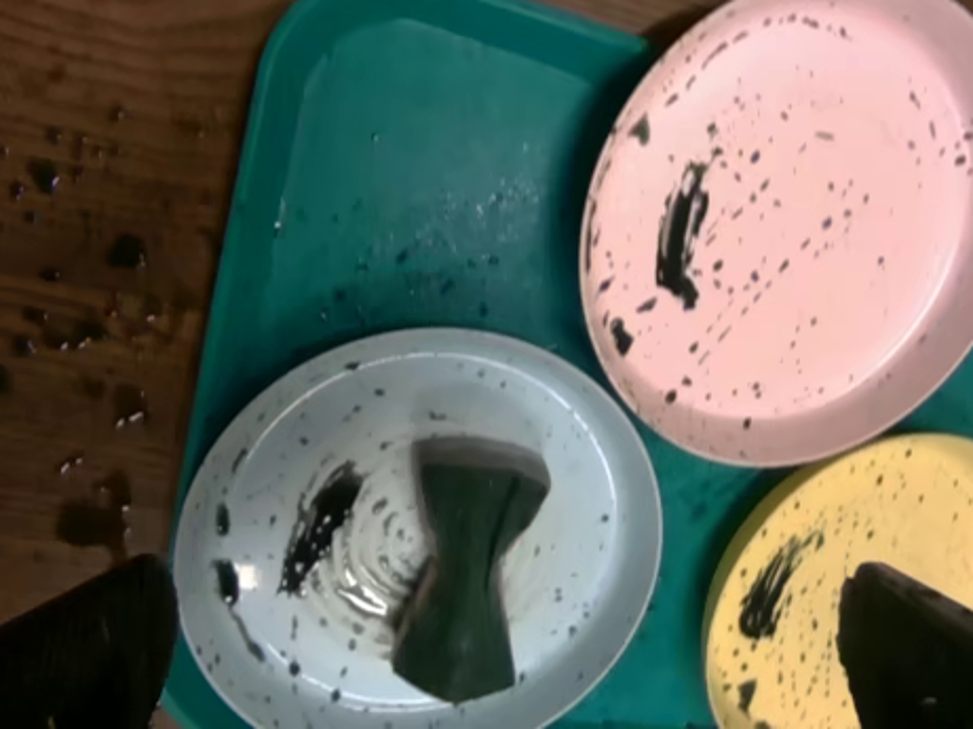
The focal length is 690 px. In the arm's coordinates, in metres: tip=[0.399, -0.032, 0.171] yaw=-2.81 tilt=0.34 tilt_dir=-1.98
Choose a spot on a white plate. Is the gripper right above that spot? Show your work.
White plate: at (395, 389)
Where the gripper would land: (401, 347)
Gap right in the image ~ -0.003 m
Gap up in the image ~ -0.017 m
Image right, in the arm's axes = (cos(yaw), sin(yaw)) = (cos(-2.81), sin(-2.81)) = (-0.946, -0.326)
Image up, in the arm's axes = (-sin(yaw), cos(yaw)) = (0.326, -0.946)
Move = gap right * image right + gap up * image up = -0.003 * (-0.946, -0.326) + (-0.017) * (0.326, -0.946) = (-0.003, 0.017) m
New position = tip + move = (0.399, -0.032) + (-0.003, 0.017) = (0.396, -0.015) m
Length of the move = sqrt((-0.003)**2 + 0.017**2) = 0.017 m
Lined up (within 0.02 m)? 0.017 < 0.02, so yes
